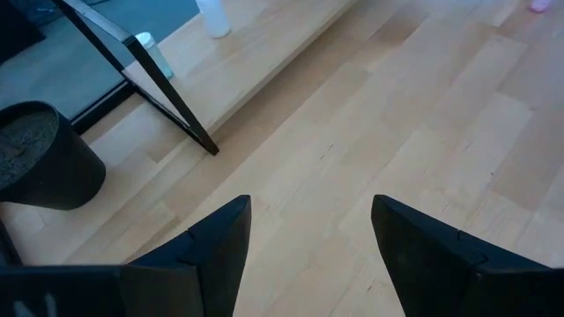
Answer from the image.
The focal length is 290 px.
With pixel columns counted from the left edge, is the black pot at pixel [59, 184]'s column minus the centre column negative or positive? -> negative
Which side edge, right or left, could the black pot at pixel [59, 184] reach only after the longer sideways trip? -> right
